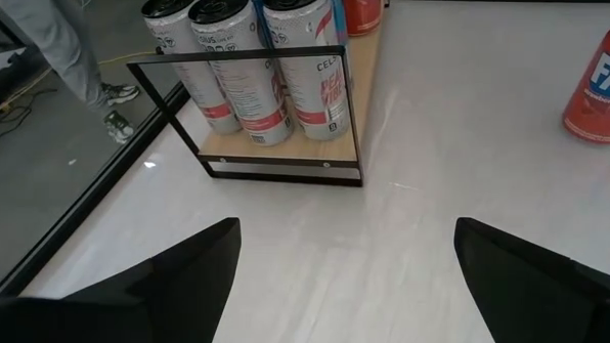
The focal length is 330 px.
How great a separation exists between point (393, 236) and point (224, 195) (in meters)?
0.210

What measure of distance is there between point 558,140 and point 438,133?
0.413ft

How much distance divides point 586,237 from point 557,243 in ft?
0.086

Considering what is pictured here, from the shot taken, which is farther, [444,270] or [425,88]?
[425,88]

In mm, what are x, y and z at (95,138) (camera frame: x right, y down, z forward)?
(-1305, -204, 2088)

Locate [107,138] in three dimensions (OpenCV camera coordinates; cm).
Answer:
(-120.9, -20.1, 205.5)

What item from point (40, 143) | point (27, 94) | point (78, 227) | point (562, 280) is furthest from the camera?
point (27, 94)

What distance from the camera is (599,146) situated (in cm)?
34.1

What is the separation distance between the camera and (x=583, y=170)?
330 millimetres

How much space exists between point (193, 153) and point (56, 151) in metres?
2.234

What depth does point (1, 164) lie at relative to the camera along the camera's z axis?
215.0cm

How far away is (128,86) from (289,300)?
2496 mm

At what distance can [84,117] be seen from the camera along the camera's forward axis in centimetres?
226.5

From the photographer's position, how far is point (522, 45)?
0.458 m

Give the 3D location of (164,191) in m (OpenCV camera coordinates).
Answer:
(-0.186, 0.027, 0.443)

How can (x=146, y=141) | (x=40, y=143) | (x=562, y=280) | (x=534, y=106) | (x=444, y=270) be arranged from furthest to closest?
(x=40, y=143) → (x=146, y=141) → (x=534, y=106) → (x=444, y=270) → (x=562, y=280)

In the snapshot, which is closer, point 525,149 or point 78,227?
point 525,149

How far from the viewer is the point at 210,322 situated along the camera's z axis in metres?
0.085

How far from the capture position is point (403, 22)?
55.4 centimetres

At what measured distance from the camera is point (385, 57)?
507mm

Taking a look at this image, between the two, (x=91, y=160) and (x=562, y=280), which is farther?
(x=91, y=160)

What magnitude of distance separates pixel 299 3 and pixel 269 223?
0.744 ft

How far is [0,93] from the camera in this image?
2665mm
